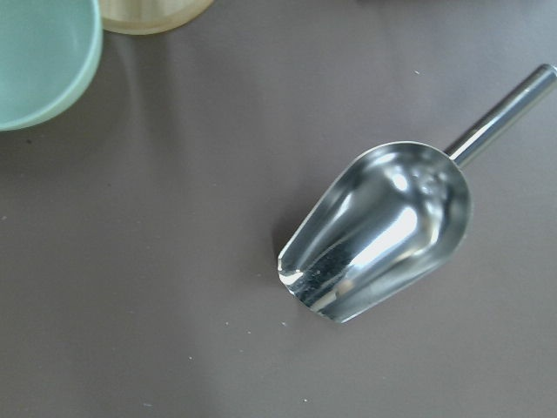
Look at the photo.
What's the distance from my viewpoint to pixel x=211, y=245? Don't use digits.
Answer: Thirty-one centimetres
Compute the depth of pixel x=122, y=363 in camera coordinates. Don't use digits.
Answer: Thirty centimetres
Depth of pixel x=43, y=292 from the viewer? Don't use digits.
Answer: Thirty centimetres
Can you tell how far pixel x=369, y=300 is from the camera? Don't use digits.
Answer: Twenty-nine centimetres
